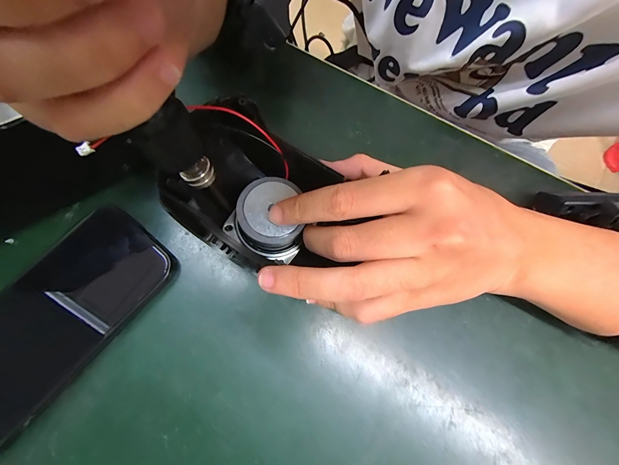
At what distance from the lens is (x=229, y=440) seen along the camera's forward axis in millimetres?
181

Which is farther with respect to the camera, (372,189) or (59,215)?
(59,215)

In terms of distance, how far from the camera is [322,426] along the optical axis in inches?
7.22

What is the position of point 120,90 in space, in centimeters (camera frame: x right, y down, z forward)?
(-5.7, -4.3, 8.5)

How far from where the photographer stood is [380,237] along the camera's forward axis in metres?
0.13

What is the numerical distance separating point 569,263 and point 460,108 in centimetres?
17.9

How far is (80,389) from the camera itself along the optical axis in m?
0.19

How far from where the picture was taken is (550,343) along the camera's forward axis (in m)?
0.20

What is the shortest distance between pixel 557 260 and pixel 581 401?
4.36 inches

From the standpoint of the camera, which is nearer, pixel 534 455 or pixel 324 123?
pixel 534 455

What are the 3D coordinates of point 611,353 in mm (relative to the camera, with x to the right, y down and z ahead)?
(213, 85, 199)

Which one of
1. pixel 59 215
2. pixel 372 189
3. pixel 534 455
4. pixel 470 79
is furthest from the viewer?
pixel 470 79

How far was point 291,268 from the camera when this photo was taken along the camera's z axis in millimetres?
138

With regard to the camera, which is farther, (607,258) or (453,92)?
(453,92)

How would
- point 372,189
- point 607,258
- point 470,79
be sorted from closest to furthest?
point 372,189 → point 607,258 → point 470,79

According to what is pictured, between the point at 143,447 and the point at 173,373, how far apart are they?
4.5 centimetres

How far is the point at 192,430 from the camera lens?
18.2cm

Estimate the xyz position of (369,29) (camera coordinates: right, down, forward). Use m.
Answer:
(0.058, -0.195, 0.273)

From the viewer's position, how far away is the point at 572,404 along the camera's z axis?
19.0 cm

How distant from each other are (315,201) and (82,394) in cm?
19.9

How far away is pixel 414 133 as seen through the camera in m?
0.25

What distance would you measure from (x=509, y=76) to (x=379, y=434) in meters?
0.29

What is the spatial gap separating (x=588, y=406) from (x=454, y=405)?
91 mm
